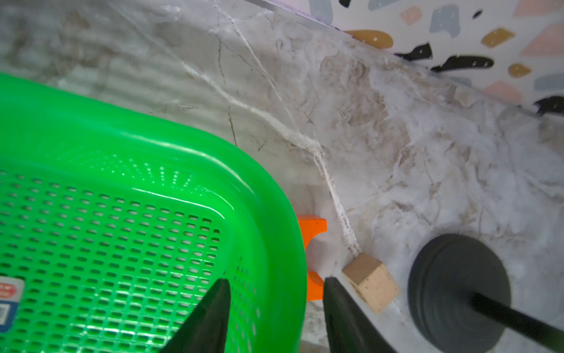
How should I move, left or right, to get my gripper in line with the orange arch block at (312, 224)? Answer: right
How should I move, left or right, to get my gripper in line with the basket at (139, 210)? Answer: left
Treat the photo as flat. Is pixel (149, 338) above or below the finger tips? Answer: below
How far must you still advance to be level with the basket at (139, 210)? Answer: 2.8 inches
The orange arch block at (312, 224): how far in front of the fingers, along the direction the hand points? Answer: 2.6 inches
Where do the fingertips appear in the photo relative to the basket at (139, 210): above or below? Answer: below
